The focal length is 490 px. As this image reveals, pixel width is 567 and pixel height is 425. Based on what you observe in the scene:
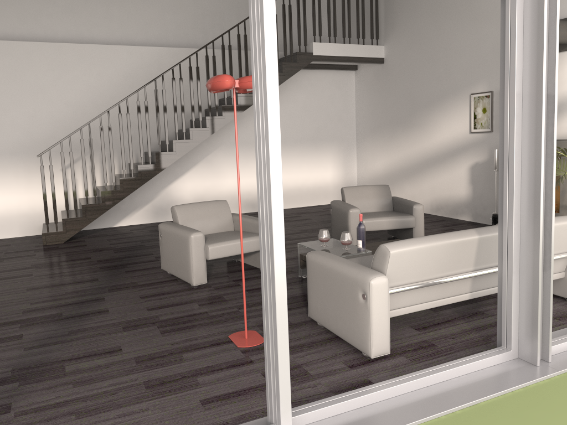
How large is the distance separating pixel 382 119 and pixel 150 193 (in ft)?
14.7

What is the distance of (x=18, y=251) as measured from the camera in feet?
21.7

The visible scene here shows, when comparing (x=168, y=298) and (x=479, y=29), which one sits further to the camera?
(x=479, y=29)

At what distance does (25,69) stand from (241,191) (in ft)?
13.2

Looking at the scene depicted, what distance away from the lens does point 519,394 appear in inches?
101

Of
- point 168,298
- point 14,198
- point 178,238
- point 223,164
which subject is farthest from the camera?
point 223,164

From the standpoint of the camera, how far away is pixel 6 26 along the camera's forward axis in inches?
324

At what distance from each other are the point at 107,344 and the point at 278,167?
84.5 inches

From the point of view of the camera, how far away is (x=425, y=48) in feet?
26.6

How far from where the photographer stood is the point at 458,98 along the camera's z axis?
24.7 ft

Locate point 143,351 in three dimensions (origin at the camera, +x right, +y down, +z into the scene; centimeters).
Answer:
(-94, 106, 329)

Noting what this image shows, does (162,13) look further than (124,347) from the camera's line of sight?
Yes

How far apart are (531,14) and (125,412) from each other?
119 inches

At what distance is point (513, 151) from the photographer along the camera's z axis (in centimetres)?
278

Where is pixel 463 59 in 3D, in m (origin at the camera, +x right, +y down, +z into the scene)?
(2.71, -2.02, 7.37)

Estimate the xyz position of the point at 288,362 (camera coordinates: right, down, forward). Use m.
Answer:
(0.02, 0.75, 2.18)

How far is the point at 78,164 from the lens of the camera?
26.1ft

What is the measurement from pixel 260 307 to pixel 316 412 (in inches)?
68.2

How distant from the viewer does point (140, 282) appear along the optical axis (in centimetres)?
491

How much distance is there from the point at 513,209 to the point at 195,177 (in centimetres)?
666

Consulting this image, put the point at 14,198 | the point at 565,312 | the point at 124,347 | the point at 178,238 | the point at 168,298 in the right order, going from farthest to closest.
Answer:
the point at 14,198 → the point at 178,238 → the point at 168,298 → the point at 565,312 → the point at 124,347

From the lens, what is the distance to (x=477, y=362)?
2.79 metres
